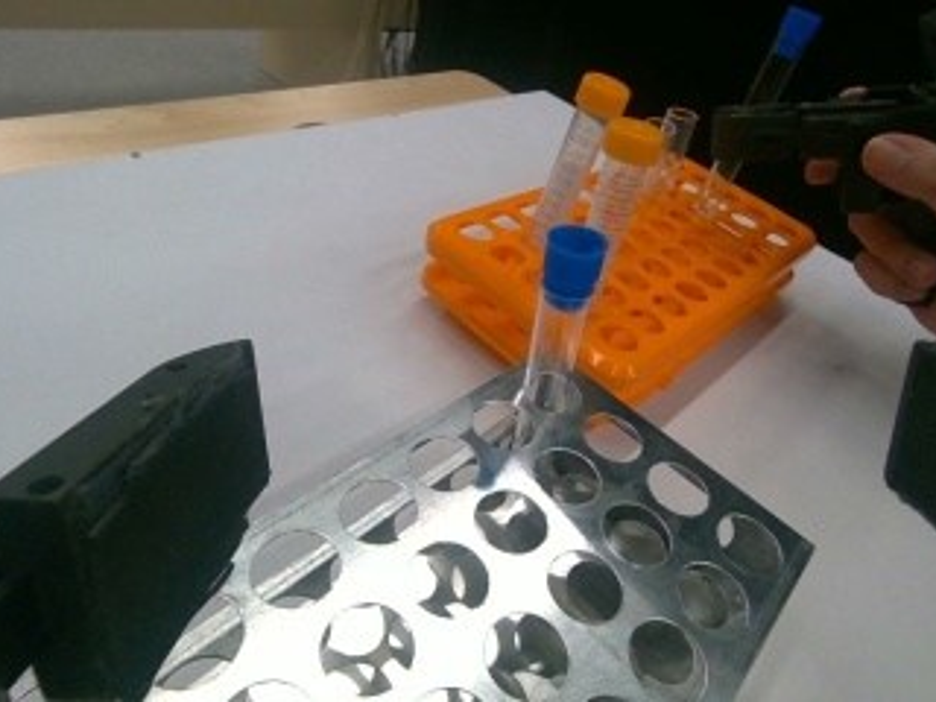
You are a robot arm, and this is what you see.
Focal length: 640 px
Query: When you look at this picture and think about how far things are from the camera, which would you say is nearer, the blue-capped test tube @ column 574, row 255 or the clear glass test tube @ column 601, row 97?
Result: The blue-capped test tube.
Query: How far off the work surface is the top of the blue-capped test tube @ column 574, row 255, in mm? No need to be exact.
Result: 124 mm.
